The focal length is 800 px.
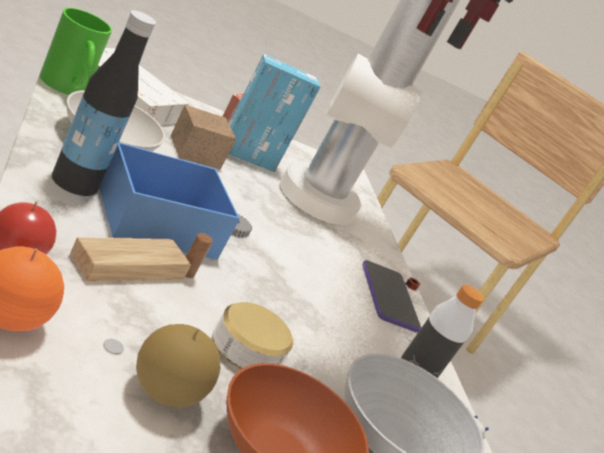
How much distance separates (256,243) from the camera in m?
1.099

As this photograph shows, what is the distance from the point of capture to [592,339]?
3123 mm

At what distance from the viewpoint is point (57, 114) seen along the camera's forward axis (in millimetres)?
1136

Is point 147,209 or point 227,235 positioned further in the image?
point 227,235

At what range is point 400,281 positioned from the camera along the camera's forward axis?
1.200 m

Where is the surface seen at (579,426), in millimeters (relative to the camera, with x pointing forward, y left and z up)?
(2478, -861, -619)

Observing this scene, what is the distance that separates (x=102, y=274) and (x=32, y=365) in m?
0.164

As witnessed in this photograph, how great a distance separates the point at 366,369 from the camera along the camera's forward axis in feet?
2.965

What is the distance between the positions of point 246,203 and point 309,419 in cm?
45.4

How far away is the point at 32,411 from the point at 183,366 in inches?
5.15

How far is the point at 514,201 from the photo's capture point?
4.213 meters

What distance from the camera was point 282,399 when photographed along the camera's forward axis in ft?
2.657

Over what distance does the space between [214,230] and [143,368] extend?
0.295m

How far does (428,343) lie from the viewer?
3.148 feet

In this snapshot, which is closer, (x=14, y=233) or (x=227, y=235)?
(x=14, y=233)

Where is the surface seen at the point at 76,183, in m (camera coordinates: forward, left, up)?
(0.974, 0.274, 0.052)

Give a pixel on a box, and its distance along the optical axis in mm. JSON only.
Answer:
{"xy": [271, 112], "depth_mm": 1282}

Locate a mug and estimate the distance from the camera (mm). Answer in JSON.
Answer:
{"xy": [75, 50], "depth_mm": 1172}

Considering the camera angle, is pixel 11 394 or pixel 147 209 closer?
pixel 11 394
